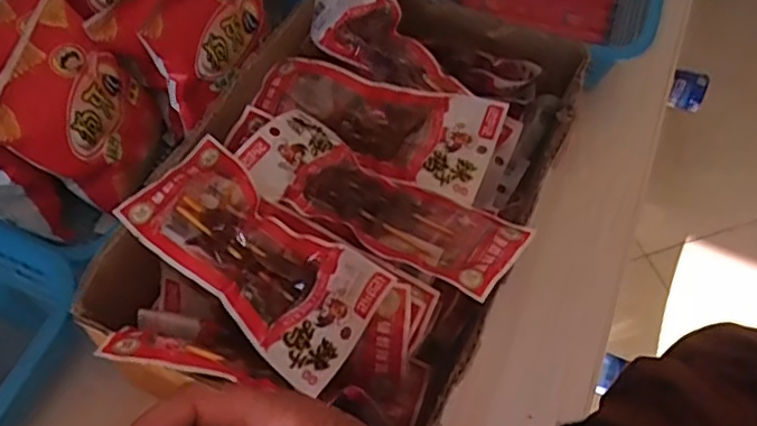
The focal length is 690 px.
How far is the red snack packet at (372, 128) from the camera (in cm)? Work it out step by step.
Edge pixels: (262, 80), (491, 159)
Real span ~ 18.3 cm
Apparent span = sqrt((491 - 262)**2 + (159 - 80)**2) = 242 px
Distance = focal length * real span / apparent span = 690 * 18.3 / 242 = 52.2 cm
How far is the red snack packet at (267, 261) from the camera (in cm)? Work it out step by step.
Edge pixels: (170, 169), (355, 346)
Real span ~ 16.0 cm
Apparent span = sqrt((355 - 170)**2 + (346 - 169)**2) = 256 px
Distance = focal length * real span / apparent span = 690 * 16.0 / 256 = 43.1 cm
